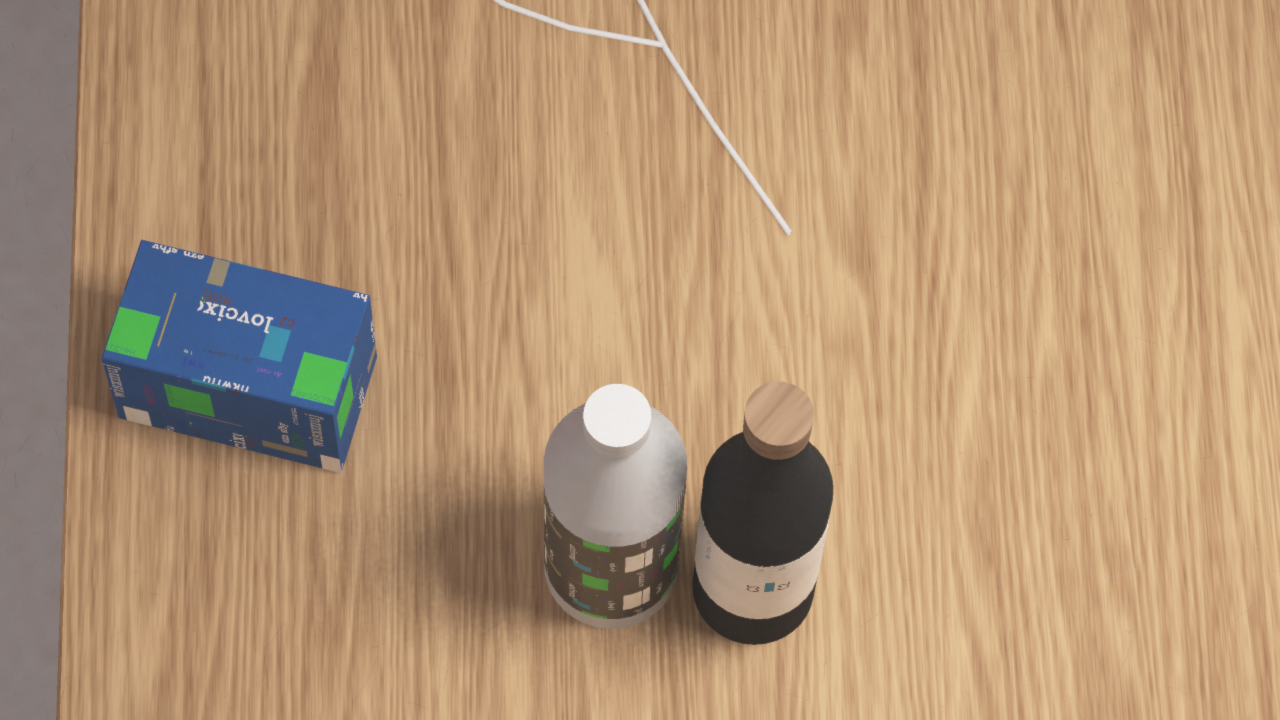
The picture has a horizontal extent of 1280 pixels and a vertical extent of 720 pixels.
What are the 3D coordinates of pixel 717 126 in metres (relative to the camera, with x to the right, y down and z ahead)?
(0.040, -0.120, 1.929)

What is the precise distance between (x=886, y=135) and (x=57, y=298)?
1.012 metres

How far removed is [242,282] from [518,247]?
164 mm

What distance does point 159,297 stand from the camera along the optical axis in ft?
5.912

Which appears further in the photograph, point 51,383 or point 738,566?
point 51,383

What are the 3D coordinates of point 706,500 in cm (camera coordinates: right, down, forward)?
(3.0, 6.4, 170.4)

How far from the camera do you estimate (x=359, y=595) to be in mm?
1830

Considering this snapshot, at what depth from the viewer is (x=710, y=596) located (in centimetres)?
179.0

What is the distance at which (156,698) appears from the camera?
1808 millimetres

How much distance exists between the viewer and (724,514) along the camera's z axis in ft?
5.554

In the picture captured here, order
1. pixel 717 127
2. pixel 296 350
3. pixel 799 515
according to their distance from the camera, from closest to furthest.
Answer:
pixel 799 515
pixel 296 350
pixel 717 127

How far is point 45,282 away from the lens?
277.7 centimetres

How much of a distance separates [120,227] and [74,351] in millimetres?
71

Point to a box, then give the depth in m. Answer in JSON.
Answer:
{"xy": [240, 355], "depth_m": 1.791}

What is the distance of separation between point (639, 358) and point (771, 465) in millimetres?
252

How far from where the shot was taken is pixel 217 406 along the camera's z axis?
5.940ft

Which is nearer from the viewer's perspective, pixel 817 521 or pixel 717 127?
pixel 817 521

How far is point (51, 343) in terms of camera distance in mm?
2758
